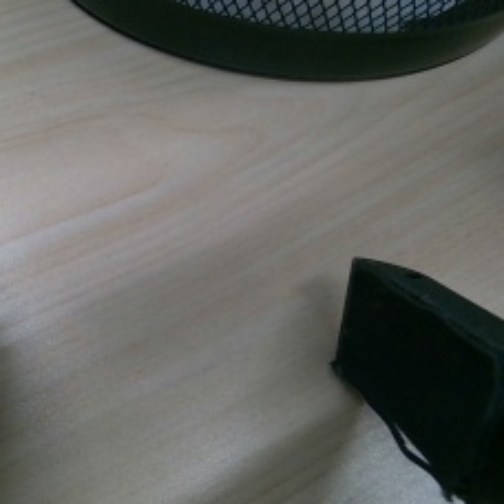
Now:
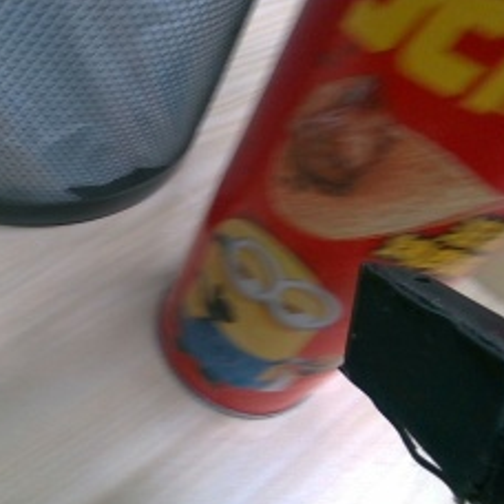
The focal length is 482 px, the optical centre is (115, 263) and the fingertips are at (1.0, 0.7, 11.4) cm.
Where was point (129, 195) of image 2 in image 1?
[473, 32]
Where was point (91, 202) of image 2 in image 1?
[420, 39]
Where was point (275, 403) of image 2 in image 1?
out of view
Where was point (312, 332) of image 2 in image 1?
out of view
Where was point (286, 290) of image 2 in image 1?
out of view
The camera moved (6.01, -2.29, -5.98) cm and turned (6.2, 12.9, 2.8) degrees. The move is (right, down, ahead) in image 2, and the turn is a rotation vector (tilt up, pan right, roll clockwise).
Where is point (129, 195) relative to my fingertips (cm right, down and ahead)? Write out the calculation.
Same point in image 1: (473, 32)
Lens distortion: small
With the camera's turn undone = (473, 32) rotated by (-6.2, -12.9, -2.8) degrees = (308, 104)
Shift in x = 308 - 129 = 179 px
Pixels from centre = 308 - 115 = 193 px
Depth = (focal length * move right - pixels from centre * move ahead) / shift = (482 * 6.01 - 193 * (-5.98)) / 179 = (2896.82 - (-1154.14)) / 179 = 4050.96 / 179 = 22.6 cm
Right of the camera = (x - centre x) * depth / focal length = (129 - 115) * 22.6 / 482 = 0.7 cm
Down from the camera = (y - centre y) * depth / focal length = (195 - 263) * 22.6 / 482 = -3.2 cm
From the fingertips = (right, down, depth) - fingertips = (0.7, -3.2, 22.6) - (1.0, 0.7, 11.4) = (-0.3, -3.9, 11.2) cm
Would closing now pinch that exact spot? no
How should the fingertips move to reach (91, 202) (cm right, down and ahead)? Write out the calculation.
Same point in image 1: (420, 39)
Lens distortion: small
With the camera's turn undone = (420, 39) rotated by (-6.2, -12.9, -2.8) degrees = (268, 108)
Shift in x = 268 - 91 = 177 px
Pixels from centre = 268 - 115 = 153 px
Depth = (focal length * move right - pixels from centre * move ahead) / shift = (482 * 6.01 - 153 * (-5.98)) / 177 = (2896.82 - (-914.94)) / 177 = 3811.76 / 177 = 21.5 cm
Right of the camera = (x - centre x) * depth / focal length = (91 - 115) * 21.5 / 482 = -1.1 cm
Down from the camera = (y - centre y) * depth / focal length = (202 - 263) * 21.5 / 482 = -2.7 cm
From the fingertips = (right, down, depth) - fingertips = (-1.1, -2.7, 21.5) - (1.0, 0.7, 11.4) = (-2.1, -3.4, 10.1) cm
Would closing now pinch that exact spot? no
